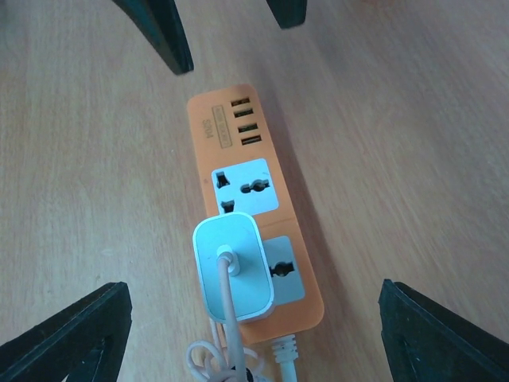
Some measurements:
In a depth image where larger numbers mean farther from the camera, which would have the smaller value, the white plug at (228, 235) or the orange power strip?

the white plug

If this were one lens of a stereo pair, which would show the larger disparity between left and right images: the orange power strip or the white plug?

the white plug

